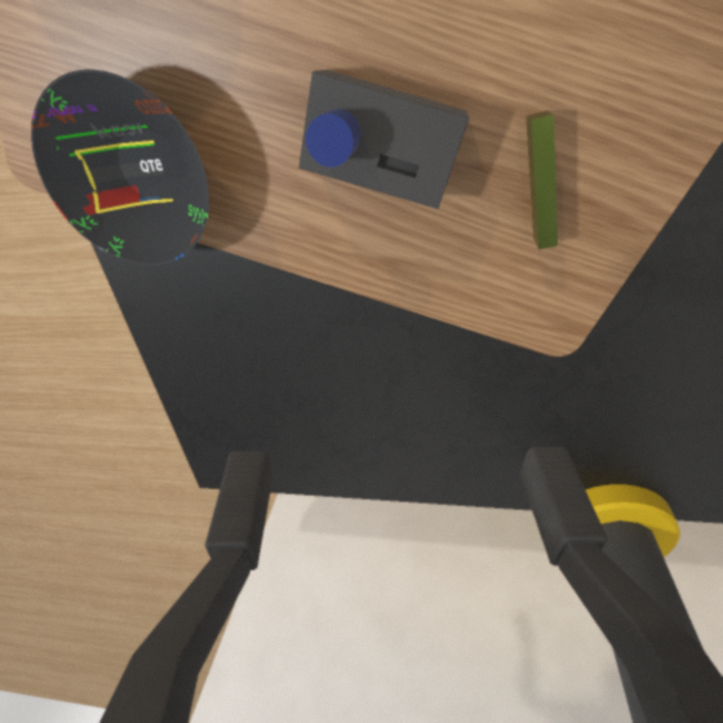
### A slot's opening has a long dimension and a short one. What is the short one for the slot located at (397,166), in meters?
0.006

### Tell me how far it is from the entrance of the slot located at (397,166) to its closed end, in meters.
0.006

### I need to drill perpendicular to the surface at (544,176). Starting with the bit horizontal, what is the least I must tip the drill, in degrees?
90

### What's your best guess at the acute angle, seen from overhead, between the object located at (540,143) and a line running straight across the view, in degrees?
75

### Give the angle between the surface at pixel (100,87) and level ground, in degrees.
50

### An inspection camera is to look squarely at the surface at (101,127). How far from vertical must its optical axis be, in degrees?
44

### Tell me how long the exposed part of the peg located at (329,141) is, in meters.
0.021

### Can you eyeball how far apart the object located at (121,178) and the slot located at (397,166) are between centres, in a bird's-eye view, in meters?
0.150

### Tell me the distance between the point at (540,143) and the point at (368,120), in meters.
0.084

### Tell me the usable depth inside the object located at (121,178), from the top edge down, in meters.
0.030

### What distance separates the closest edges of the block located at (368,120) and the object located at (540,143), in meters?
0.030

